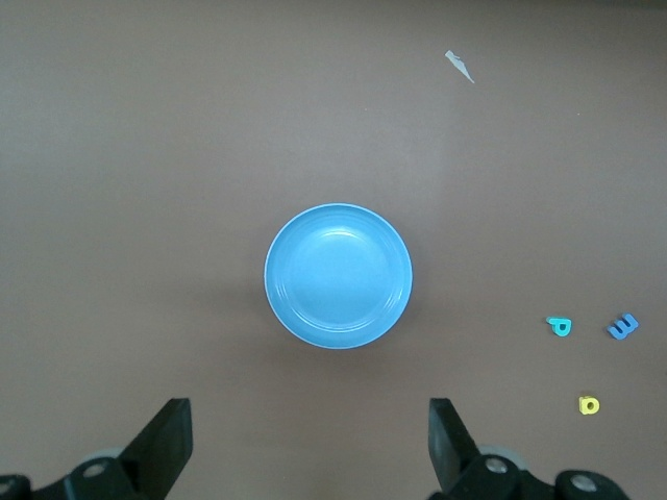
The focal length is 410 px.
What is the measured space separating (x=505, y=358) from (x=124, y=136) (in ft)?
2.016

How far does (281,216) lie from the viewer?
0.556 meters

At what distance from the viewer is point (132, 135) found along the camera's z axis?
1.794 feet

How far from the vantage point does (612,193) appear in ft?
1.791

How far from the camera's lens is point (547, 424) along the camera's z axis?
582 millimetres

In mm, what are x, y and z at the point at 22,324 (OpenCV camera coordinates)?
(-453, 101, 577)

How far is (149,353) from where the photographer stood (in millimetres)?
579

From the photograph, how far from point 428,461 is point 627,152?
20.24 inches

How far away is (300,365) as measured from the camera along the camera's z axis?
0.578 metres

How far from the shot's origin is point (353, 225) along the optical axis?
0.550 meters

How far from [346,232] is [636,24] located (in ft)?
1.528

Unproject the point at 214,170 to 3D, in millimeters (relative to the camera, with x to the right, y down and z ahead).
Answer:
(-167, -115, 550)

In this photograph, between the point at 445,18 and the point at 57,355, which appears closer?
the point at 445,18

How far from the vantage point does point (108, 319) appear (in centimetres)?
57.4

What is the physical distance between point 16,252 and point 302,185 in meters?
0.418

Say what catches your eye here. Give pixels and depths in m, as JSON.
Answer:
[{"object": "blue plate", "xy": [339, 275], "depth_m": 0.558}]

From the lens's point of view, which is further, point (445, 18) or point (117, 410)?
point (117, 410)
